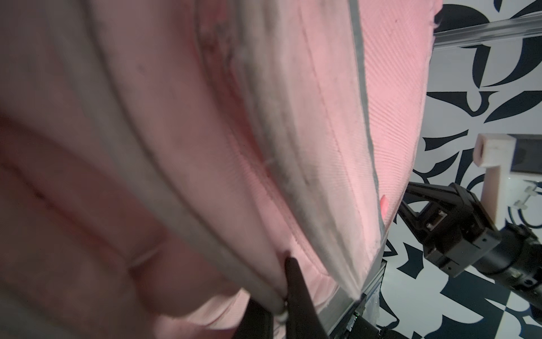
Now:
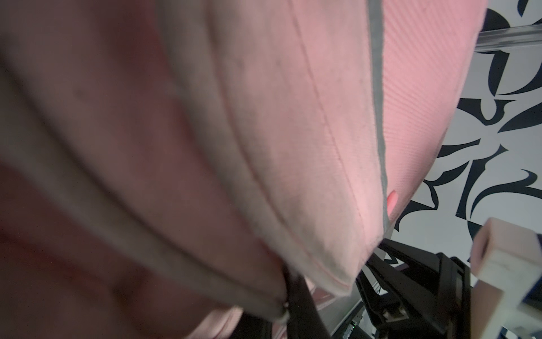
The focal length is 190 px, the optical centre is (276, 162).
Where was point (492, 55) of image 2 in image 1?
[474, 49]
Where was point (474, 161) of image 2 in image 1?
[464, 151]
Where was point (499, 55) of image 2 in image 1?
[481, 49]
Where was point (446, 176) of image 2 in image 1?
[438, 167]
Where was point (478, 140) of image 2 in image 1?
[466, 131]
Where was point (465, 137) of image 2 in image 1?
[454, 129]
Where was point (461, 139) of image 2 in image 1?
[450, 131]
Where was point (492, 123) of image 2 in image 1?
[478, 114]
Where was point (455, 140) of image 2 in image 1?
[444, 133]
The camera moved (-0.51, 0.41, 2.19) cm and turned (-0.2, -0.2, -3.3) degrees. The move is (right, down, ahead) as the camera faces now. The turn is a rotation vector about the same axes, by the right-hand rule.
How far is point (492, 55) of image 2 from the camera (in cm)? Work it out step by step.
Match in image 1: (474, 49)
Lens distortion: small, but non-square pixels can throw off triangulation
Estimated depth ≈ 53.3 cm
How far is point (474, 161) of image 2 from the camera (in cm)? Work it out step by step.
Match in image 1: (464, 151)
Lens distortion: small
Corrected for the turn = (464, 151) rotated by (0.2, 0.2, 3.3) degrees = (466, 161)
Shift in x = 466 - 474 = -8 px, too small to triangulate
Estimated depth ≈ 54.8 cm
